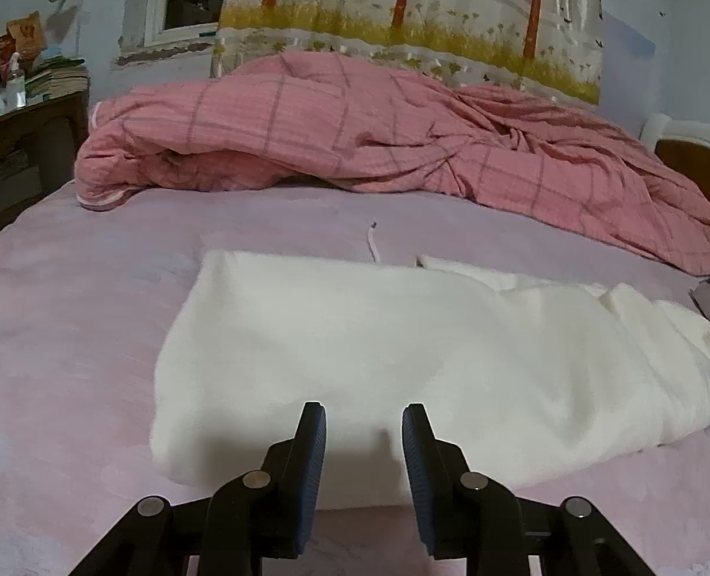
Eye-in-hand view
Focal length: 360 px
Q: In terms of depth, which comes first from the camera: point <558, 324> or point <474, 146>?
[A] point <558, 324>
[B] point <474, 146>
A: [A]
Q: Tell me how far into the scene point <147, 72> sits, measured from the camera.
[A] 579 millimeters
[B] 352 millimeters
[C] 1567 millimeters
[D] 953 millimeters
A: [D]
Q: Point <359, 167> is how far from the camera?
[A] 551 millimeters
[B] 1190 millimeters
A: [A]
Q: how much deeper in the frame is point <513, 111> than point <529, 443>
[A] 571 millimeters
[B] 330 millimeters
A: [A]
